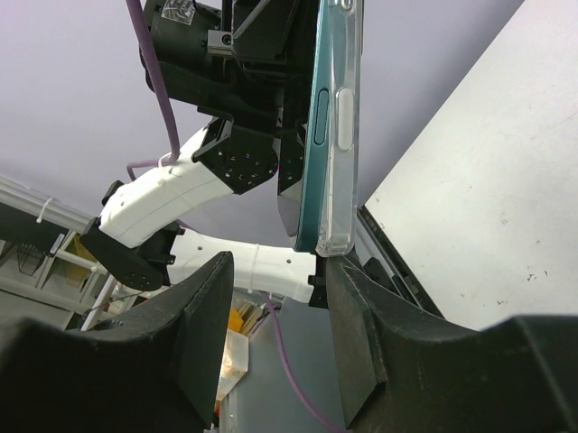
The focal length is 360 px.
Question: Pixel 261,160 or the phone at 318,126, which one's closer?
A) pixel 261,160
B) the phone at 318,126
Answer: B

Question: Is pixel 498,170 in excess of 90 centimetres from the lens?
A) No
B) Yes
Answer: A

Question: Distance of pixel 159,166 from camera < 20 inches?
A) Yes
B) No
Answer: A

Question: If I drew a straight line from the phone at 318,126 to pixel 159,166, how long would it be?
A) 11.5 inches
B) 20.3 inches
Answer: A

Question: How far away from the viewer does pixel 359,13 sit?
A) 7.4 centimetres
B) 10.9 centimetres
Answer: B

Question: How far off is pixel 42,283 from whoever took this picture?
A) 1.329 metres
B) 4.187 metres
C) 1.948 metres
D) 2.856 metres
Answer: D

